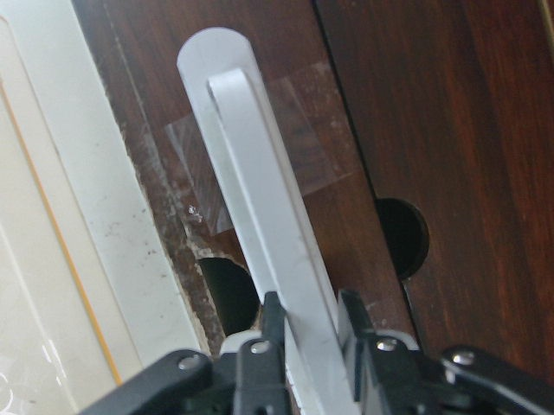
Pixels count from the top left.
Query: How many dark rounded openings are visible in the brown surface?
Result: Two.
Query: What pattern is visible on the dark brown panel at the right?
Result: It displays a streaked wood-grain pattern in reddish-brown and darker tones.
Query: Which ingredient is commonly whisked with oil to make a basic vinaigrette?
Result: Vinegar.
Query: Please compare the white handle seen at <252, 173> and the spot at <370, 174> and say which is nearer to the camera. Answer in a sentence.
Result: The white handle seen at <252, 173> is nearer the lens.
Query: what depth is the spot at <510, 379> at
Report lengths in m. A rough figure will do. Answer in a sentence.
Result: That's 0.10 m.
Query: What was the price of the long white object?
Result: The photo cannot show that.
